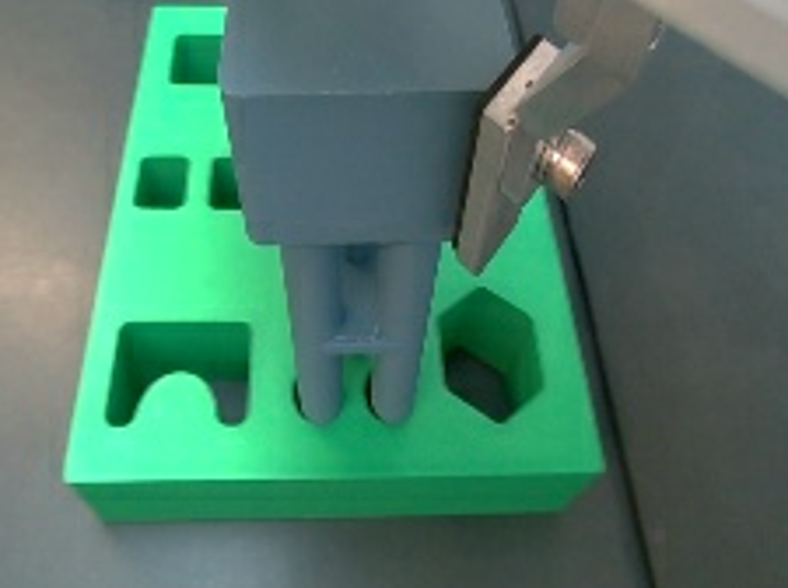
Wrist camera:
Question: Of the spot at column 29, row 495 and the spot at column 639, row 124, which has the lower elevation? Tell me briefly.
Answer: It's the spot at column 29, row 495.

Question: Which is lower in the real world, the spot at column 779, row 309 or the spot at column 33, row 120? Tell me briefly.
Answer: It's the spot at column 33, row 120.

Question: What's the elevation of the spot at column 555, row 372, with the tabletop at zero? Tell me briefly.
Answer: It's 0.05 m up.

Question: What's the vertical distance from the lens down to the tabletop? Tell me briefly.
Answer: The camera is at 0.28 m.

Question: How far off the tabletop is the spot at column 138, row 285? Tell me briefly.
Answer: It's 0.05 m up.

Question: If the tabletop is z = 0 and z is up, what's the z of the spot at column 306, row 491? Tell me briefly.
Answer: It's 0.04 m up.

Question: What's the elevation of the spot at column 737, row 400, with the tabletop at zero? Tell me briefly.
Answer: It's 0.05 m up.

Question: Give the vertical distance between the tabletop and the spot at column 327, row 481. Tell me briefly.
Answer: Its height is 0.05 m.

